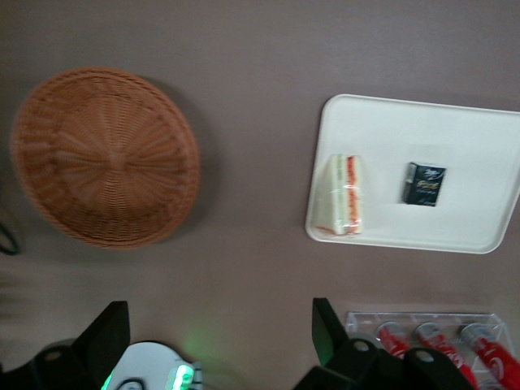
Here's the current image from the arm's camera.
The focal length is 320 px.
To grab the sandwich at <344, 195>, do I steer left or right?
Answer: Right, no doubt.
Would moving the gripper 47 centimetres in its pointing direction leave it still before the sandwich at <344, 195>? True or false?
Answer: False
